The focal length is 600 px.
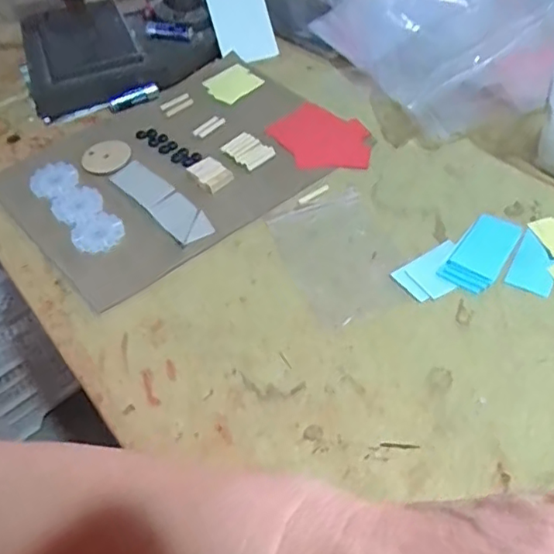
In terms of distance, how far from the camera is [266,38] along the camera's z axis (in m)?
0.646

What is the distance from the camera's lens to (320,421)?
35.4 cm

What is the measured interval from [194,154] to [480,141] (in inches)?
9.90

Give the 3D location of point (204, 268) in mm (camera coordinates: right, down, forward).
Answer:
(-53, -6, 444)

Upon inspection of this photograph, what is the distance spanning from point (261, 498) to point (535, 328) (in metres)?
0.258

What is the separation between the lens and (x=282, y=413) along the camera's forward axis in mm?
358

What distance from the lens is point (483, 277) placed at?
0.422m

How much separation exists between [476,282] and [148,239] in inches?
9.52

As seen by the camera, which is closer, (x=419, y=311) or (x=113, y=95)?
(x=419, y=311)

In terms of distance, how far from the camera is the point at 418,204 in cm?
48.0

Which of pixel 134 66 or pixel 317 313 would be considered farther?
pixel 134 66

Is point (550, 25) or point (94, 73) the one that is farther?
point (94, 73)

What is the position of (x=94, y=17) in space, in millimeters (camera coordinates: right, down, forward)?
(-204, -289, 673)

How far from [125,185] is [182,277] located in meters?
0.118

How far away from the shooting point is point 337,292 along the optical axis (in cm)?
42.1

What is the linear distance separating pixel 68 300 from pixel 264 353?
14.9 centimetres

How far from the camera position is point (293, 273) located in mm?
435

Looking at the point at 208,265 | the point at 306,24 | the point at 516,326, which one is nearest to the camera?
the point at 516,326

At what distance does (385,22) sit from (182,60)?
20.7 cm

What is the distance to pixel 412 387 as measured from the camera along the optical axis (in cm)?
36.8

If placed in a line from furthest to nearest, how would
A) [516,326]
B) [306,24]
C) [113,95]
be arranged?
[306,24]
[113,95]
[516,326]

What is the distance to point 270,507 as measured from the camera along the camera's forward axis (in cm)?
20.5

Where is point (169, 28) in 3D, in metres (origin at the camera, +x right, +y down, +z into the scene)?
(-0.112, -0.260, 0.630)
